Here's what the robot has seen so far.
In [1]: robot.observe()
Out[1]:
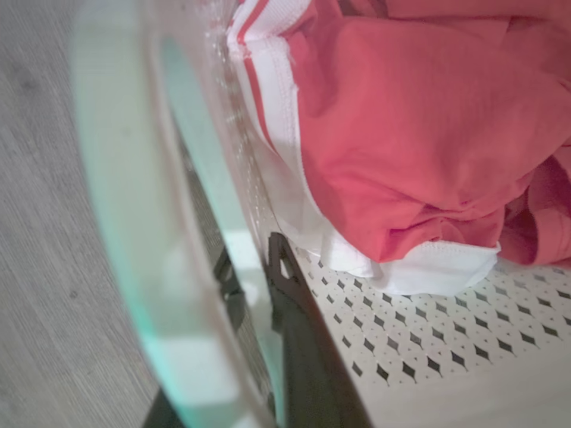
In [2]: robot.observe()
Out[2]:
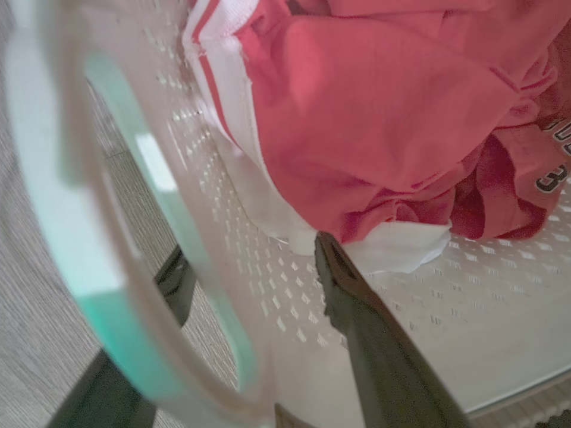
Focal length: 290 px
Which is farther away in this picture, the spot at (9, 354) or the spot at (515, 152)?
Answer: I think the spot at (9, 354).
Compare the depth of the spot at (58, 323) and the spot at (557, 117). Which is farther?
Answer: I'd go with the spot at (58, 323).
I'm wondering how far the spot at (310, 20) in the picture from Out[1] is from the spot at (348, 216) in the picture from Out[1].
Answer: Looks like 92 mm.
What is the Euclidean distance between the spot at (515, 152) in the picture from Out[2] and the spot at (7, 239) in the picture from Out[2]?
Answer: About 351 mm, straight-line.
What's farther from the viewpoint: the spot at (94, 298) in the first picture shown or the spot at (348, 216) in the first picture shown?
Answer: The farther one is the spot at (94, 298) in the first picture shown.
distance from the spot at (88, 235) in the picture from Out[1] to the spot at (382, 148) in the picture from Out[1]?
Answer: I get 351 mm.
